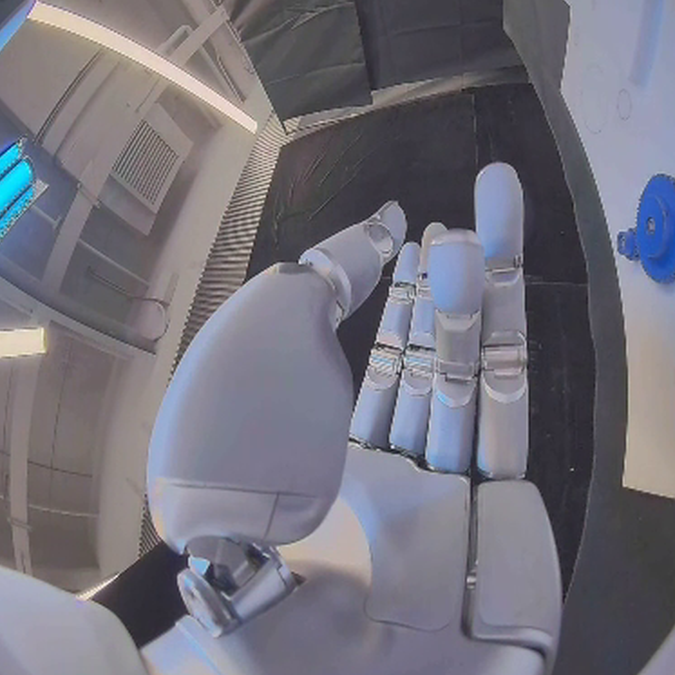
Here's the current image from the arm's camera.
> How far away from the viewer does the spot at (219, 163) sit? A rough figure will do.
1.7 meters
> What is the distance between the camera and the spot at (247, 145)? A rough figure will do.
1.6 meters
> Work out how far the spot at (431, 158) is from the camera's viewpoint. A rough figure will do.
0.9 meters
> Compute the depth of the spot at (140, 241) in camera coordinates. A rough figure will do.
1.4 meters
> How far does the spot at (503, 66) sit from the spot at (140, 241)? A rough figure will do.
2.5 meters
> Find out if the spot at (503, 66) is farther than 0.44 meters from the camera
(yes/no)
yes
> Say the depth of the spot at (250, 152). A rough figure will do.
1.5 meters
